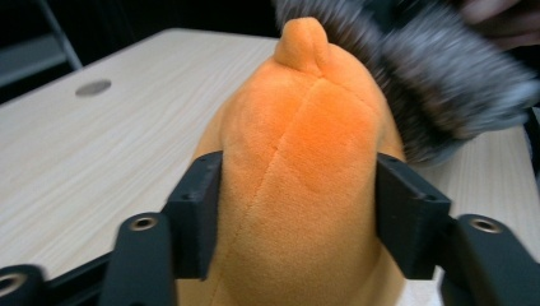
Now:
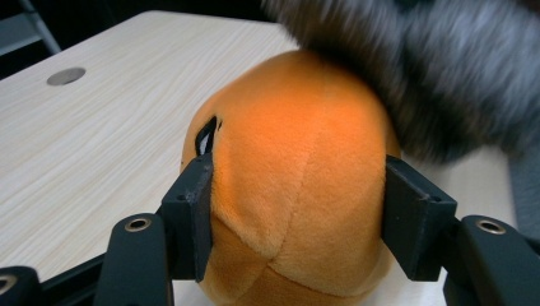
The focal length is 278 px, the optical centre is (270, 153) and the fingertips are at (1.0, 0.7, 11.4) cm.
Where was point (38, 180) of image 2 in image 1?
[66, 182]
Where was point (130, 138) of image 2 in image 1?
[154, 144]
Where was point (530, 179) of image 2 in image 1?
out of view
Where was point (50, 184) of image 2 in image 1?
[77, 186]
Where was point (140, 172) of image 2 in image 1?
[164, 177]
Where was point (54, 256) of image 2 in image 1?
[79, 256]
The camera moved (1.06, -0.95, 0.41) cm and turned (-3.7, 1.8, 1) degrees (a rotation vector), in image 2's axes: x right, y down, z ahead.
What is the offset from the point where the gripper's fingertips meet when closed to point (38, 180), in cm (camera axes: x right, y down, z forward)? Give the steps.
Match in image 1: (66, 182)
Lens distortion: small
With the camera's turn undone = (66, 182) rotated by (3.7, -1.8, -1) degrees = (54, 168)
Parallax in x = 54 - 38 = 16 px
Pixels from centre = 54 - 270 = -216 px
Depth = (focal length * move right - pixels from centre * move ahead) / parallax = (278 * 1.06 - (-216) * 0.41) / 16 = (294.68 - (-88.56)) / 16 = 383.24 / 16 = 24.0 cm
Right of the camera ~ -20.3 cm
Down from the camera ~ 2.4 cm
Offset = (right, down, depth) - fingertips = (-20.3, 2.4, 24.0) - (1.0, 0.7, 11.4) = (-21.3, 1.7, 12.6) cm
Between the fingers? no
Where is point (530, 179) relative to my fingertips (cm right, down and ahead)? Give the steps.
Match in image 1: out of view, so can't triangulate
Depth by eye ~ 21.7 cm
Right of the camera ~ 20.6 cm
Down from the camera ~ 2.0 cm
Offset = (right, down, depth) - fingertips = (20.6, 2.0, 21.7) - (1.0, 0.7, 11.4) = (19.6, 1.3, 10.3) cm
Between the fingers? no
